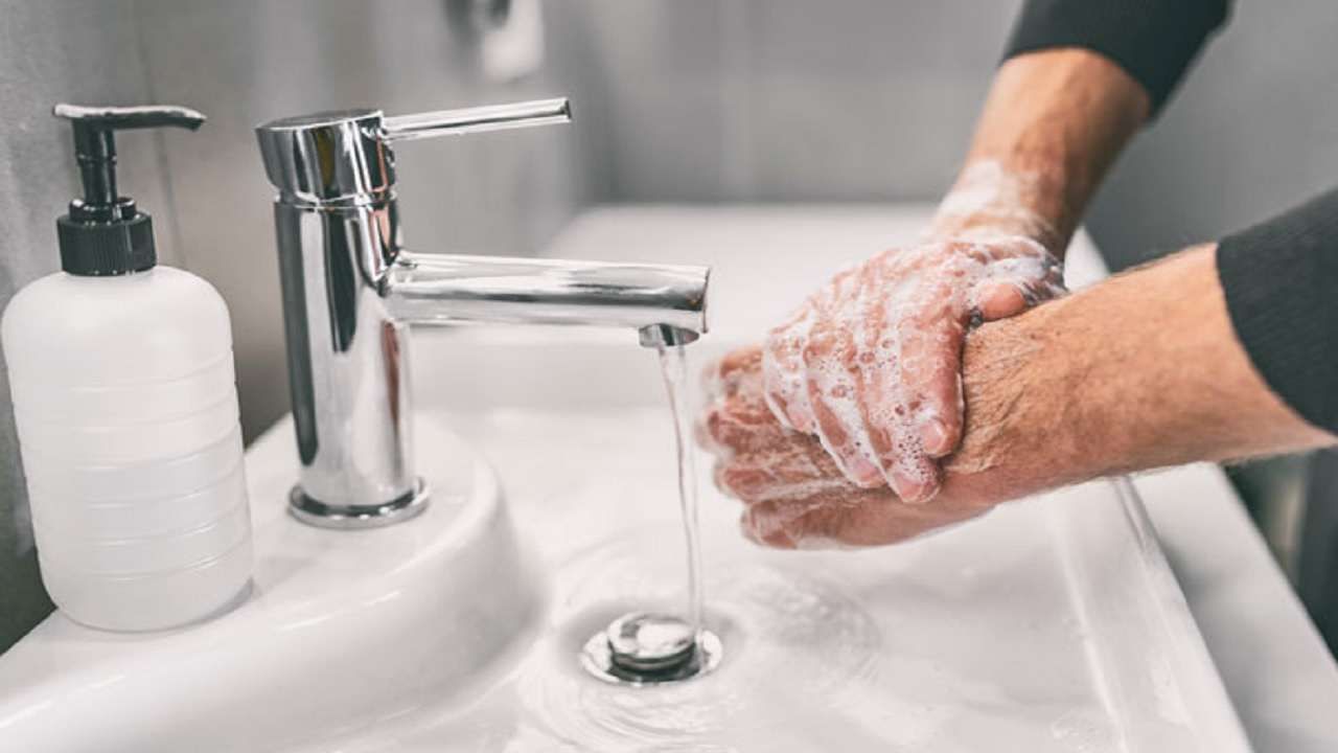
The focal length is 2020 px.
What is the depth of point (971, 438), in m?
0.720
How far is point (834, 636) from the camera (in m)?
0.788
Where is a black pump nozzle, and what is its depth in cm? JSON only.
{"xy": [100, 204], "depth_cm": 65.9}
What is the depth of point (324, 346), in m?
0.749
